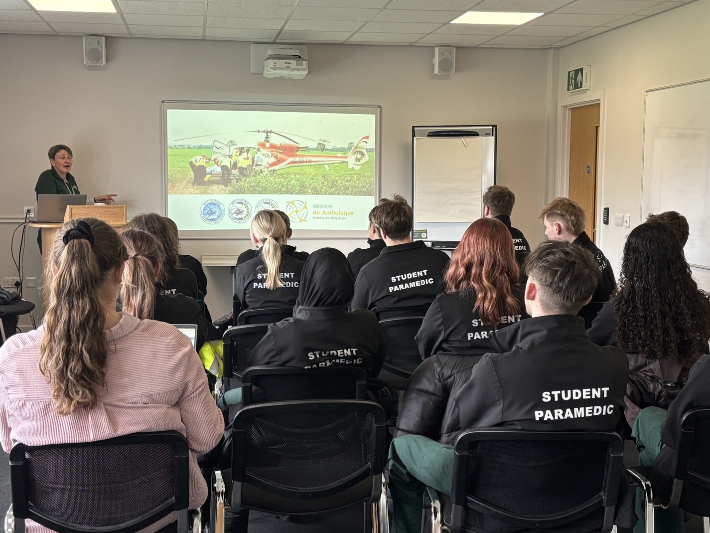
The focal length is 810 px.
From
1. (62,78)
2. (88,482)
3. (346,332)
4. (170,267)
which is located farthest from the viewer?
(62,78)

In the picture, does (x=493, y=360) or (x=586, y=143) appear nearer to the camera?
(x=493, y=360)

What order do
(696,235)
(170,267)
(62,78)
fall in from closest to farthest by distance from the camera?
(170,267)
(696,235)
(62,78)

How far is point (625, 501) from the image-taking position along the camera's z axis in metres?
2.21

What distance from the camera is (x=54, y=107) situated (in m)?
7.45

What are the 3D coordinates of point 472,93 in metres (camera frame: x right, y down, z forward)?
(1.18, -1.73, 8.07)

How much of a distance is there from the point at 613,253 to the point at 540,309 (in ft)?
16.7

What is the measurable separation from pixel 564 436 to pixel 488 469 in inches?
9.0

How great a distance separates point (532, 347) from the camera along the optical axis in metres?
2.13

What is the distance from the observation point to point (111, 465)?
1.98m

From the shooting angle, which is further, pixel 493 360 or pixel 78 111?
pixel 78 111

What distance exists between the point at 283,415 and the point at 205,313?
6.24 ft

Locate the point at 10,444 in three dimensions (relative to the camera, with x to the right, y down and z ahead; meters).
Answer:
(-0.90, 0.47, 2.12)

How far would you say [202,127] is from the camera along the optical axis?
25.3ft

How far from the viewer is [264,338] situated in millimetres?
2864

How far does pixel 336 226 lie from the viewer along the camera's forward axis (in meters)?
8.11

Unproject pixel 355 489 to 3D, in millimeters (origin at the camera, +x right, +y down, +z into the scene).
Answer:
(2, 671, 2415)

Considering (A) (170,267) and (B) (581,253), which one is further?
(A) (170,267)

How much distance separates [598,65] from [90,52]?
180 inches

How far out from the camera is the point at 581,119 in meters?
7.71

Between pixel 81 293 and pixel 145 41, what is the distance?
6.10 m

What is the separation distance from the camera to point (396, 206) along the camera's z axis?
158 inches

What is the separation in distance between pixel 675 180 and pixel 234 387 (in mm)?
3956
